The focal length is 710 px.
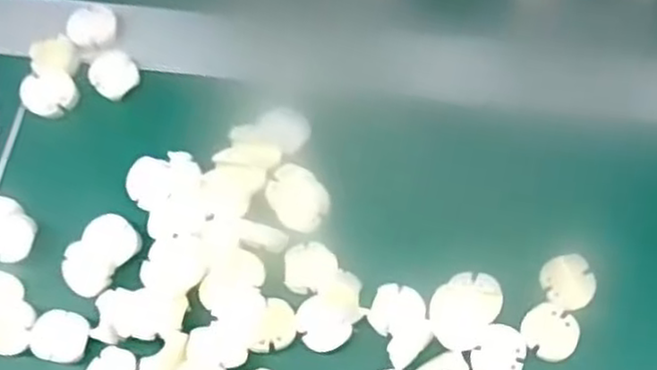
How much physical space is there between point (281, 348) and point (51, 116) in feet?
0.63

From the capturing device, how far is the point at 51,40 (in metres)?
0.46

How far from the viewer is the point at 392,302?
349 millimetres

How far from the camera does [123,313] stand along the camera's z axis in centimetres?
35.9

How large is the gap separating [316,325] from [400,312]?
42mm

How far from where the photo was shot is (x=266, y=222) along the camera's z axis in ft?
1.26

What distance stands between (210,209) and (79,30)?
0.472ft

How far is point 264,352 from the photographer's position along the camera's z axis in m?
0.35

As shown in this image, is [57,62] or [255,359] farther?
[57,62]

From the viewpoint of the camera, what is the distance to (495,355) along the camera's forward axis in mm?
329

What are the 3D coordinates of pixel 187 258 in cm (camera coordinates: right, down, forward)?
(-6.8, 3.7, 36.9)

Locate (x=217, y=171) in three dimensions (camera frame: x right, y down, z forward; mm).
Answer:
(-56, -6, 394)

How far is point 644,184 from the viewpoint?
0.43 m

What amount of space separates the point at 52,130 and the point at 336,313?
199 millimetres

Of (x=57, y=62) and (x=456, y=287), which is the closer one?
(x=456, y=287)

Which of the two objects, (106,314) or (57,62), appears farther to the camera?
(57,62)

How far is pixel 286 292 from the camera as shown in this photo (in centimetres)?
36.2

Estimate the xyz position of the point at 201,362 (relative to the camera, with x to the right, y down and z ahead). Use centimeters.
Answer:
(-5.8, 8.5, 34.8)

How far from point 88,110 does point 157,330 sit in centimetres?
14.6

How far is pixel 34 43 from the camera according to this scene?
0.45 metres
